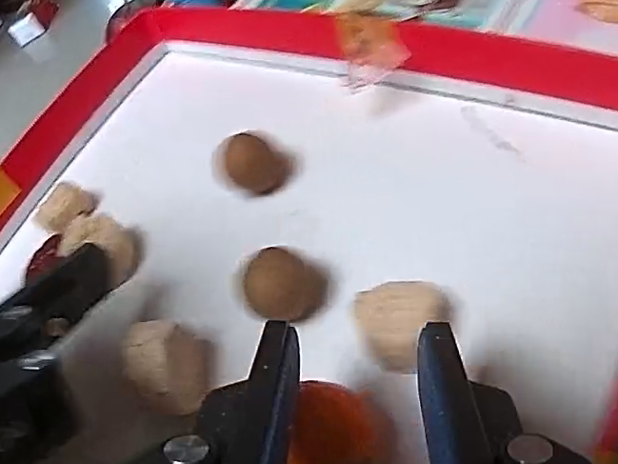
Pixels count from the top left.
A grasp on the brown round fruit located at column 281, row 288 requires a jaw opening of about 0.025 m.
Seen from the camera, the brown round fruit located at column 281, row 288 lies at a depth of 0.164 m.
